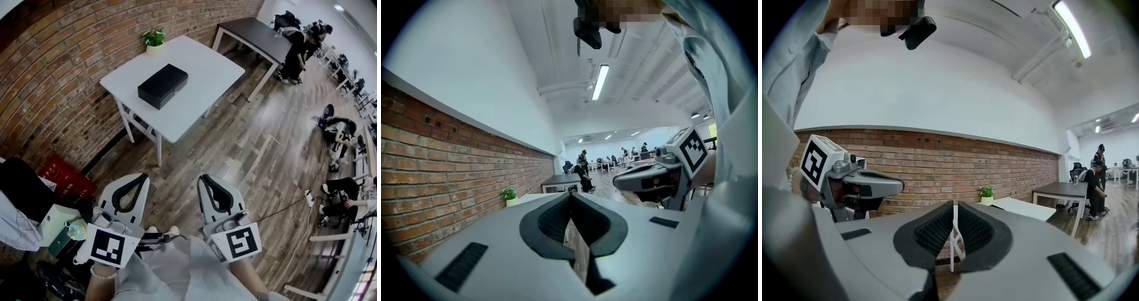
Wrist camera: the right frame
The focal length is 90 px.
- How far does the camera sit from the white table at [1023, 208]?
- approx. 62.7 cm
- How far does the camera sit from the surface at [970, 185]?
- approx. 94.5 cm
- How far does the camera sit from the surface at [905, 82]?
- approx. 84.7 cm
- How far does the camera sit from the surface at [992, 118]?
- approx. 102.3 cm
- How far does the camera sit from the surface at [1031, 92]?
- approx. 156.0 cm
